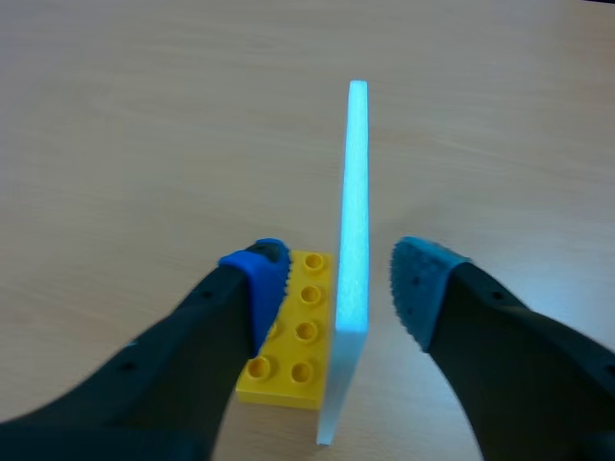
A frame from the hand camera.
Operator: the depth at the spot at pixel [519, 351] (millimeters)? Roughly is fine.
Robot: 84
Operator: the depth at the spot at pixel [393, 189] (millimeters)? Roughly is fine.
Robot: 215
Operator: the depth at the spot at pixel [525, 269] (millimeters)? Roughly is fine.
Robot: 188
Operator: the depth at the spot at pixel [245, 274] (millimeters)? Roughly is fine.
Robot: 109
